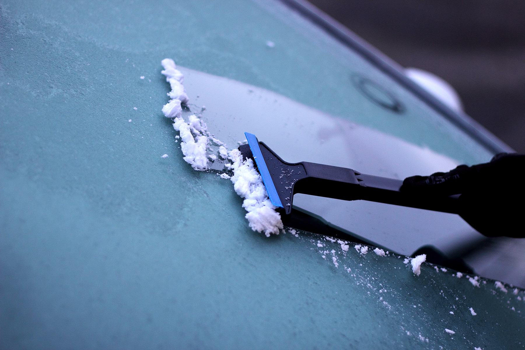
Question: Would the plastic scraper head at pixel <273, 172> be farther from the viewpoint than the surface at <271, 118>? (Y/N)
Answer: N

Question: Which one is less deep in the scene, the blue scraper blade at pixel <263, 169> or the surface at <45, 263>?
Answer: The surface at <45, 263>, I think.

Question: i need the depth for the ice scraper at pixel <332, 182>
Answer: 45.9 cm from the camera.

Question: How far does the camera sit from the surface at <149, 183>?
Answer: Maybe 41.4 cm.

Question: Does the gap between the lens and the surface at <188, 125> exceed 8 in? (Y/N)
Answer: Y

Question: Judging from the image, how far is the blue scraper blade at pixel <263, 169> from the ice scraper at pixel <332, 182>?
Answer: Straight line: 7.2 cm.

